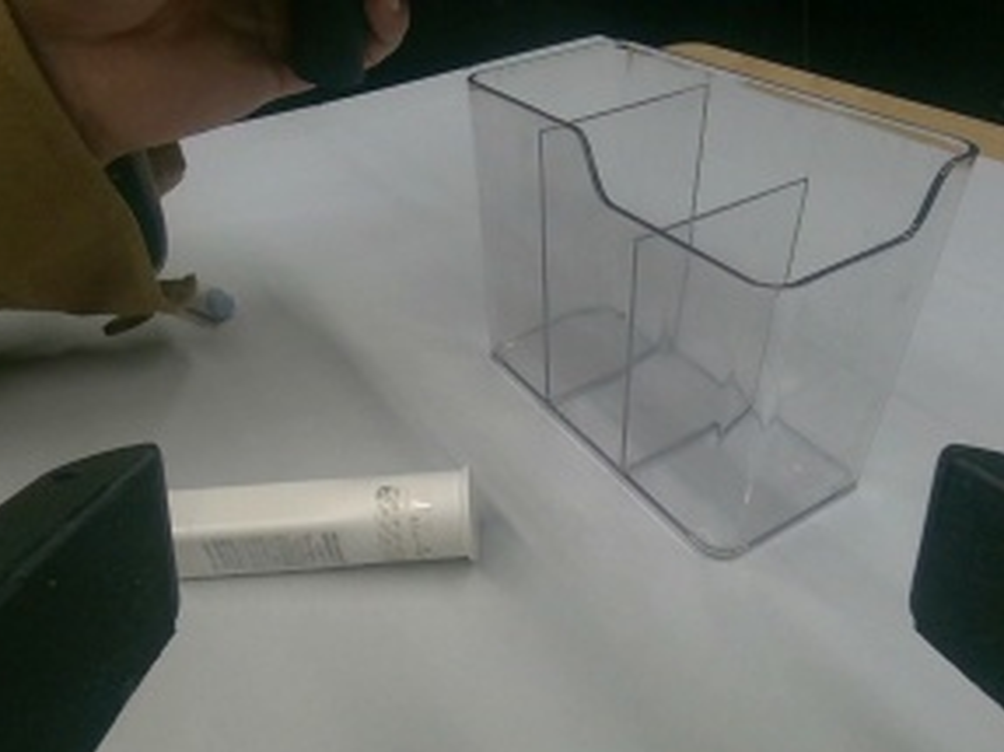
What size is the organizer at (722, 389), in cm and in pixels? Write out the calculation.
Actual size ≈ 12.6 cm
Edge pixels: (487, 245), (897, 364)
Size in the image = sqrt((897 - 487)^2 + (364 - 245)^2) = 427 px
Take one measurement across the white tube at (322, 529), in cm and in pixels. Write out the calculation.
Actual size ≈ 2.3 cm
Edge pixels: (319, 480), (325, 563)
Size in the image = sqrt((325 - 319)^2 + (563 - 480)^2) = 83 px
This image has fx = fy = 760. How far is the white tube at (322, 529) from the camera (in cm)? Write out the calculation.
Depth = focal length * actual size / size in the image = 760 * 2.3 / 83 = 21.1 cm
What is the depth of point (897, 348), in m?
0.19
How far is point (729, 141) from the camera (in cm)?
22.3
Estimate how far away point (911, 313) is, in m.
0.18
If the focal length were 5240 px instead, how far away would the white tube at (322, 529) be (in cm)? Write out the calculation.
Depth = focal length * actual size / size in the image = 5240 * 2.3 / 83 = 145.2 cm
